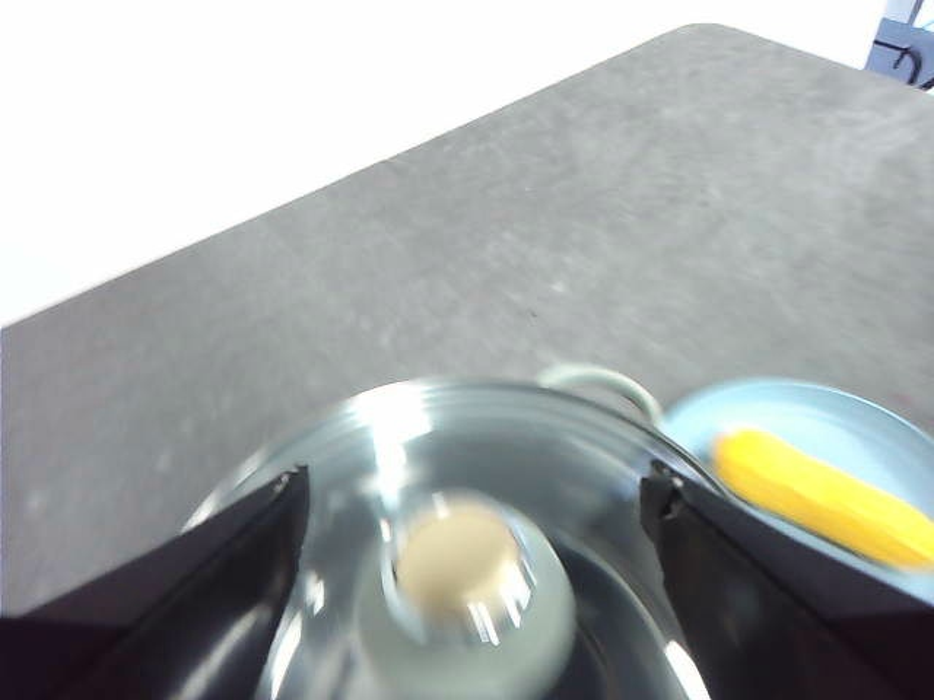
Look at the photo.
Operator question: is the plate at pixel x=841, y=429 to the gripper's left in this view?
no
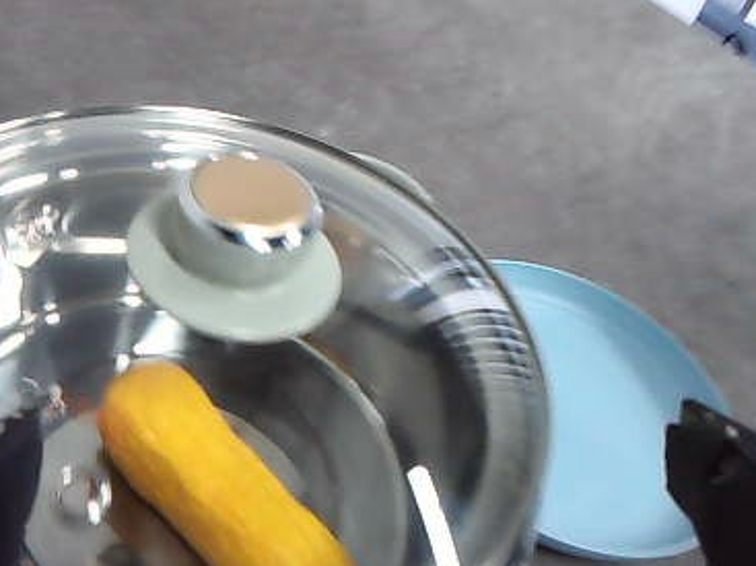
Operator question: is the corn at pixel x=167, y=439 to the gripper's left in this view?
yes
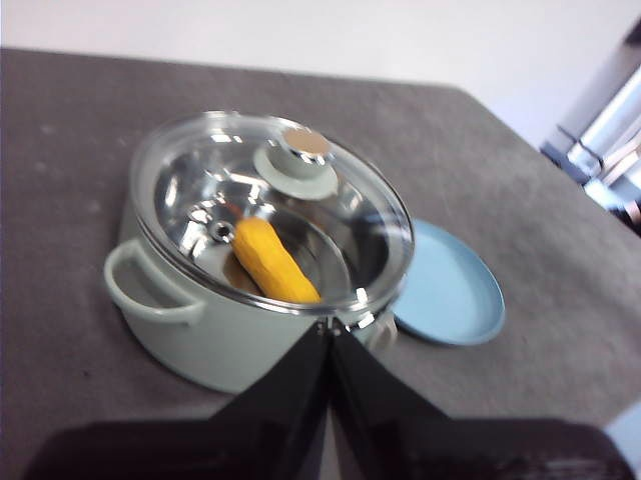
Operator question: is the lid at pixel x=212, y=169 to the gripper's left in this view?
yes
